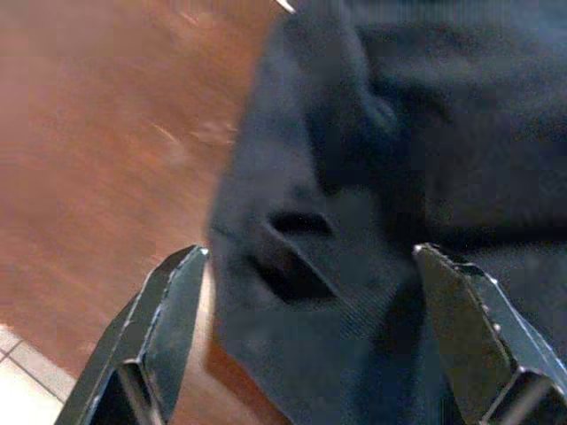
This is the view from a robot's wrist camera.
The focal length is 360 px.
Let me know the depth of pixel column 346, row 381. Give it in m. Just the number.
0.105
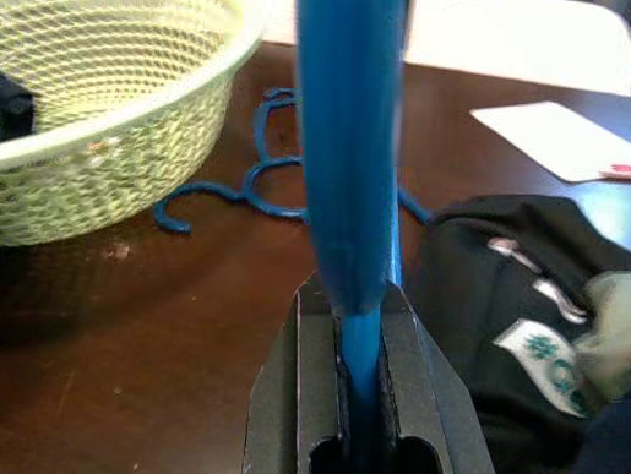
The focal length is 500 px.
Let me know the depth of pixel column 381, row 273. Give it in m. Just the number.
0.065
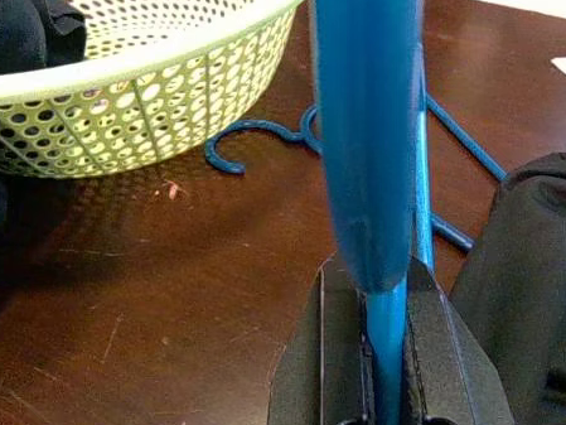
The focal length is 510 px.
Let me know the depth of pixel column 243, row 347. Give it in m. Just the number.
0.228
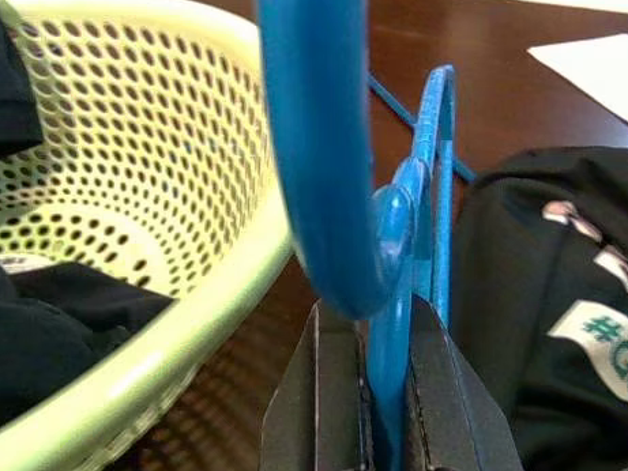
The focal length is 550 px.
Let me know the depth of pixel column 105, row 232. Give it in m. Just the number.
0.309
